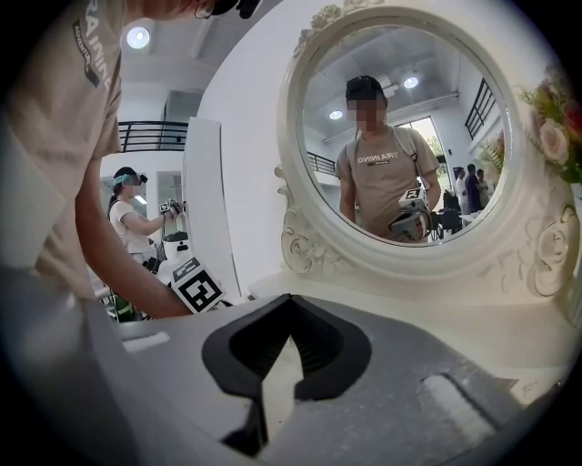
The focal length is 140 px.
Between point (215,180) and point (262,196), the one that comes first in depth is point (262,196).
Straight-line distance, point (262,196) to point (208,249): 23 inches.
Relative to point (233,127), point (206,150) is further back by 5 inches.
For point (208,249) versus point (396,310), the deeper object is point (208,249).
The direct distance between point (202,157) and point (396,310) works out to 46 inches.
